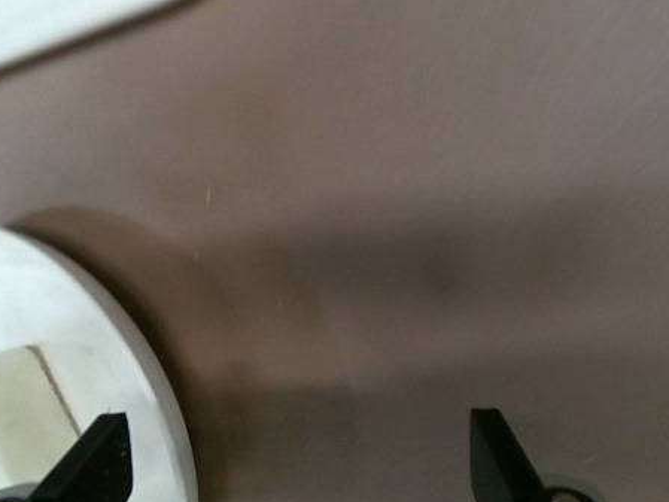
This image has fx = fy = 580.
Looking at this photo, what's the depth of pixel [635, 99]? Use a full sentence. Pixel [635, 99] appears at a camera distance of 14.2 cm.
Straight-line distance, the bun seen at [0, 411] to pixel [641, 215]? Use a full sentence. A straight line from the bun seen at [0, 411] to pixel [641, 215] would be 23.6 cm long.
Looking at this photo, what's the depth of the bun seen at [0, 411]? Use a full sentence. The distance between the camera and the bun seen at [0, 411] comes out to 22.8 cm.
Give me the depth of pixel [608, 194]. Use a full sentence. In camera coordinates, pixel [608, 194] has a depth of 14.9 cm.
